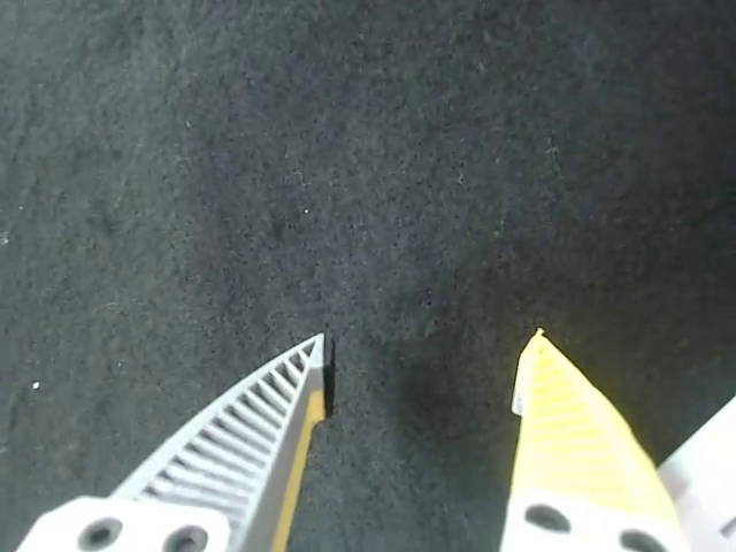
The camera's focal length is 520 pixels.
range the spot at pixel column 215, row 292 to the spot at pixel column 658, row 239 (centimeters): 12
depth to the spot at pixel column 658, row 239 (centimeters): 12
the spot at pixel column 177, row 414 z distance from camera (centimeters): 15
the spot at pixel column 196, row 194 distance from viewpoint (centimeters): 16
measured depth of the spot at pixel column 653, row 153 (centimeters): 12
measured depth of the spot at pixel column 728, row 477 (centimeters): 10
